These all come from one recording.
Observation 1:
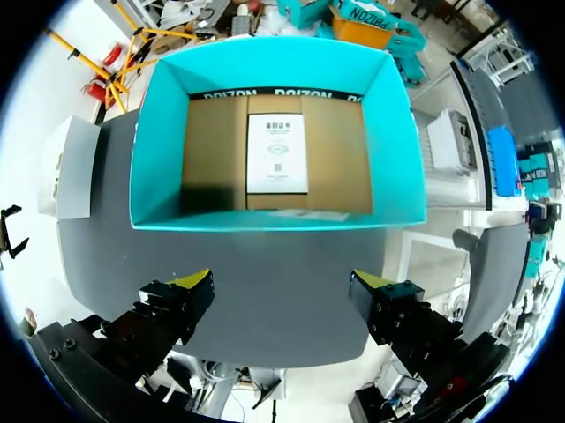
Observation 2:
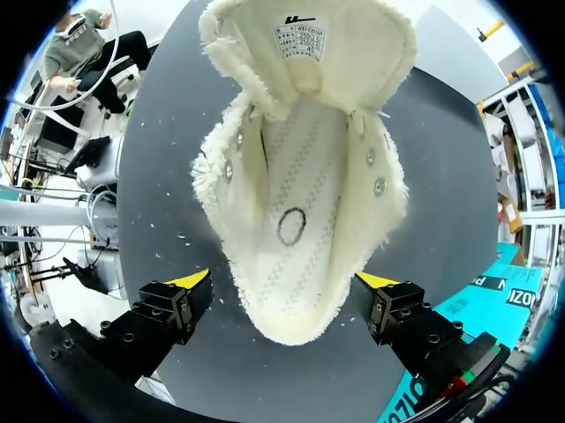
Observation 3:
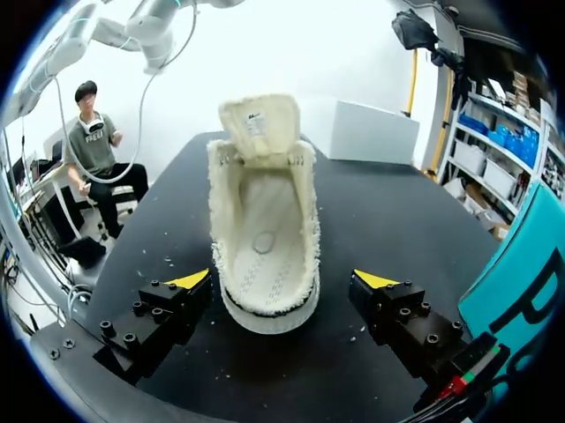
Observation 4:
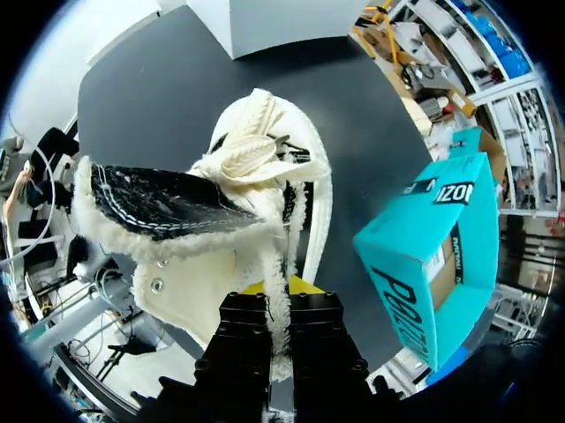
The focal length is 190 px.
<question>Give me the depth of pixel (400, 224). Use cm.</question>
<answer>about 22.5 centimeters</answer>
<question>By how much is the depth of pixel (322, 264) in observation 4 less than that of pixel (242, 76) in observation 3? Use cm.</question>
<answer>92.4 centimeters</answer>
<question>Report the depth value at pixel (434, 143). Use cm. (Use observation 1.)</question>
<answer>about 94.3 centimeters</answer>
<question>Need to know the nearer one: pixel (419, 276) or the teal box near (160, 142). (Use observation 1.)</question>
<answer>the teal box near (160, 142)</answer>
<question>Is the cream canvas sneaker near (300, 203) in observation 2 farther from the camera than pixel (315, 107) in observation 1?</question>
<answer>no</answer>
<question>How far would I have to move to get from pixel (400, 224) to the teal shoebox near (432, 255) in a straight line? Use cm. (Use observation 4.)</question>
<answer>about 9.1 centimeters</answer>
